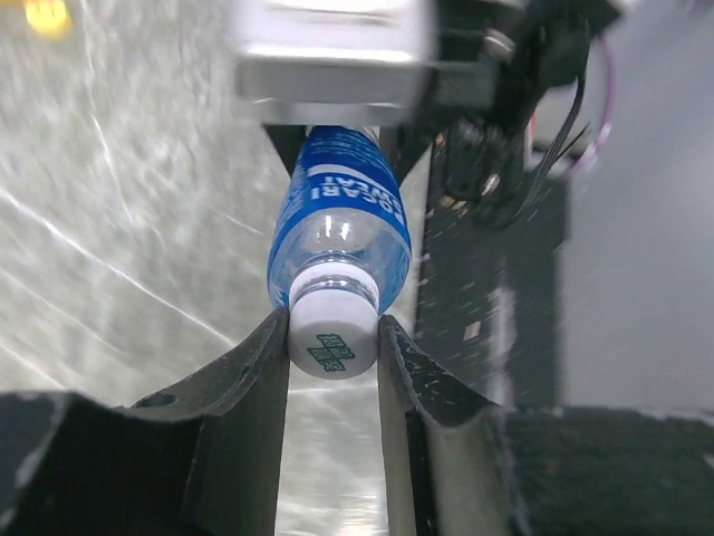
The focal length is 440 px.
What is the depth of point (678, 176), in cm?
40.8
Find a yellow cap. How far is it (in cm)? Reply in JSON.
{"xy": [40, 21], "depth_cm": 33.9}
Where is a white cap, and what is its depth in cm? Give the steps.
Location: (333, 321)
Edge pixels: (333, 262), (333, 379)
Size in the image = 379 − 262 = 117 px
Real size ≈ 3.7 cm
Distance from the camera = focal length × real size ÷ size in the image = 440 × 3.7 ÷ 117 = 13.9 cm
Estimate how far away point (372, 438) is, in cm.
28.9
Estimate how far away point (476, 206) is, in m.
0.360
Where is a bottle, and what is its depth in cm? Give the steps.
Location: (340, 251)
Edge pixels: (273, 236), (408, 267)
Size in the image = √((408 − 273)² + (267 − 236)²) = 139 px
Real size ≈ 5.0 cm
Distance from the camera = focal length × real size ÷ size in the image = 440 × 5.0 ÷ 139 = 15.8 cm
